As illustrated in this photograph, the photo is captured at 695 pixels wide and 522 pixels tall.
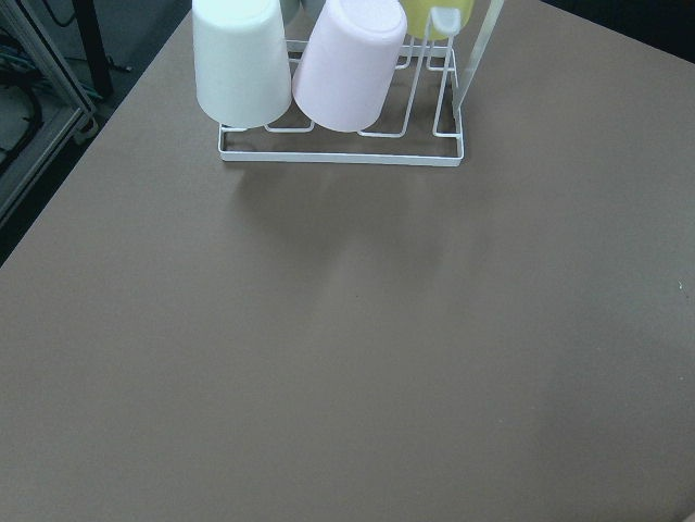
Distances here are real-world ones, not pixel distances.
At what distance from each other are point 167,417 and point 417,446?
7.73 inches

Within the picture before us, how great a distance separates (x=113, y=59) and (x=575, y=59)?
1.380 metres

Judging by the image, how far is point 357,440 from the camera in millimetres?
396

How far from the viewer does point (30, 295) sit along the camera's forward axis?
1.360ft

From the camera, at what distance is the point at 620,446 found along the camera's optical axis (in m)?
0.409

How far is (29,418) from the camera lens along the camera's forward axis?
384mm

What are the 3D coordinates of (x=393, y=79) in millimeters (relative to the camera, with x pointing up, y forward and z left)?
(186, 511, -46)

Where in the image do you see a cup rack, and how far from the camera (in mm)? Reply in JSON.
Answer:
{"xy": [341, 158], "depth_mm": 472}

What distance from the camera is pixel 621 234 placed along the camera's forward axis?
473mm

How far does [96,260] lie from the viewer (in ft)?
1.406

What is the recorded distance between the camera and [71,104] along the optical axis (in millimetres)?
1261

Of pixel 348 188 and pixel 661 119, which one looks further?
pixel 661 119

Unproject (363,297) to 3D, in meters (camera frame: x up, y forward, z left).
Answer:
(-0.029, 0.435, -0.013)

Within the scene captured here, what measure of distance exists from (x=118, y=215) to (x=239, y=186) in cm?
10.7

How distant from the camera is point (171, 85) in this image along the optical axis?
19.26 inches

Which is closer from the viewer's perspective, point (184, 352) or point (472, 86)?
point (184, 352)

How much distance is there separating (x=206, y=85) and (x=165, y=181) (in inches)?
4.95

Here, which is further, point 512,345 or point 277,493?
point 512,345
